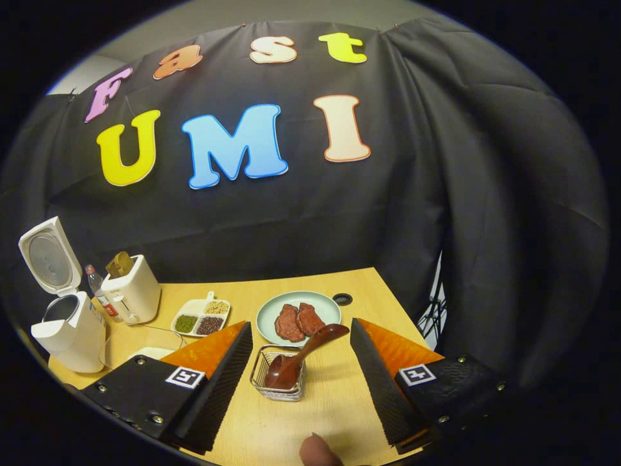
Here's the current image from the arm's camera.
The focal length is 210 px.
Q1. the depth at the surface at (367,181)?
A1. Estimated at 0.664 m.

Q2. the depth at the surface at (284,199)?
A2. Estimated at 0.665 m.

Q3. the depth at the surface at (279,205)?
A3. Estimated at 0.668 m.

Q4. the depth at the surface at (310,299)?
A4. Estimated at 0.504 m.

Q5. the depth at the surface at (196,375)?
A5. Estimated at 0.059 m.

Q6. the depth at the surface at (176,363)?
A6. Estimated at 0.069 m.

